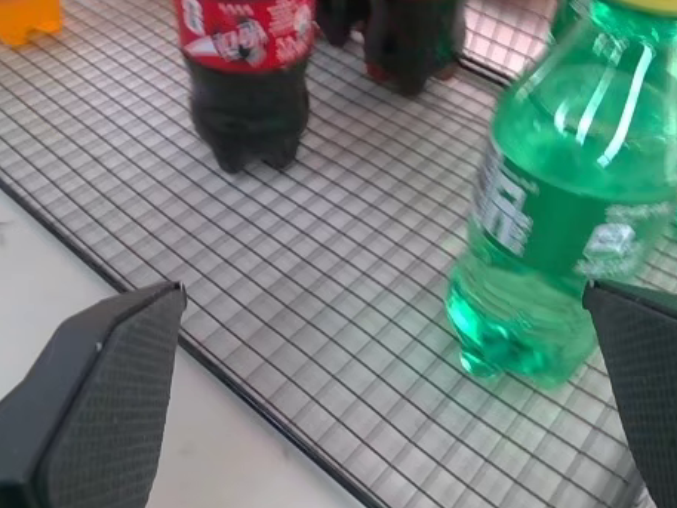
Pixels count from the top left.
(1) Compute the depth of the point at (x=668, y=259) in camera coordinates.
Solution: Somewhere near 28.8 centimeters.
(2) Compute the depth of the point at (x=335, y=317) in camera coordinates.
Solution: Somewhere near 25.3 centimeters.
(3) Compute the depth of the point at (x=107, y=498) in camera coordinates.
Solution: Somewhere near 6.7 centimeters.
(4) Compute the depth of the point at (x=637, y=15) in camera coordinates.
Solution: Somewhere near 14.1 centimeters.
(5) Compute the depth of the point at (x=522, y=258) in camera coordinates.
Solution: Somewhere near 18.7 centimeters.
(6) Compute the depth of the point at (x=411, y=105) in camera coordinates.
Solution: Somewhere near 35.5 centimeters.
